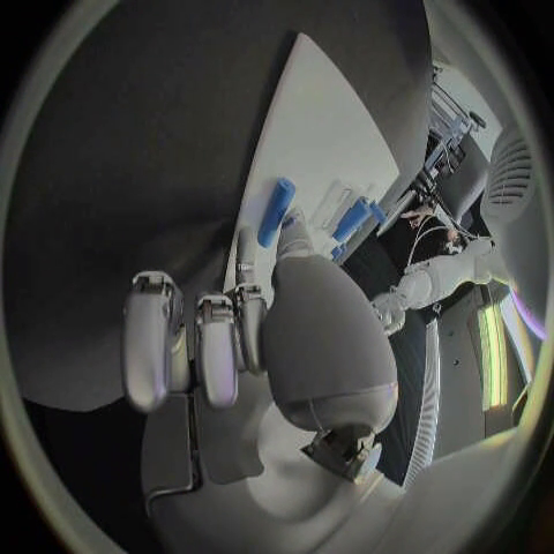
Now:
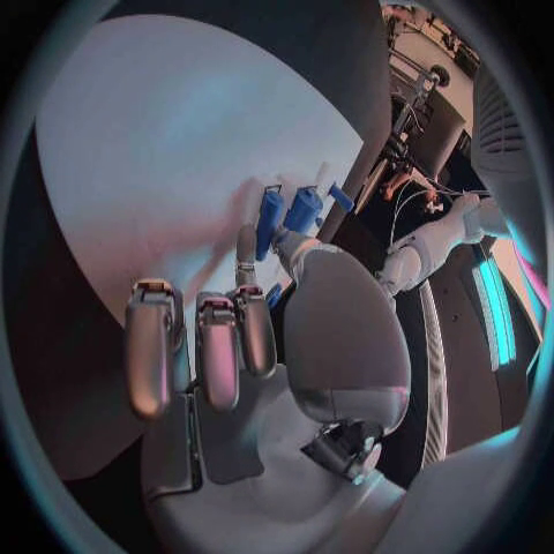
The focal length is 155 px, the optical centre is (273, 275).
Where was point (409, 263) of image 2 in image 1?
[421, 285]
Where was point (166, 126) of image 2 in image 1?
[321, 133]
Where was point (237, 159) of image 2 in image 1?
[336, 166]
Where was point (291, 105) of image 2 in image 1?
[367, 143]
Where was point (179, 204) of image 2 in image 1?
[305, 178]
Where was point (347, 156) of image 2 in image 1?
[386, 182]
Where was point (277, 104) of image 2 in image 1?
[362, 141]
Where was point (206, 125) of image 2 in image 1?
[333, 141]
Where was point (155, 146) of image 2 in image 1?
[313, 139]
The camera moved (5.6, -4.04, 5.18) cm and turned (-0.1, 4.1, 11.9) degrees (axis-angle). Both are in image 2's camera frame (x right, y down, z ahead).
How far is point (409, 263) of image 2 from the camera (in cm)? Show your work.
Match in image 1: (421, 285)
Lens distortion: too large to triangulate
Depth ≈ 29.1 cm
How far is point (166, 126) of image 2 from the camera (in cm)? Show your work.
Match in image 1: (321, 133)
Lens distortion: too large to triangulate
Depth ≈ 4.5 cm
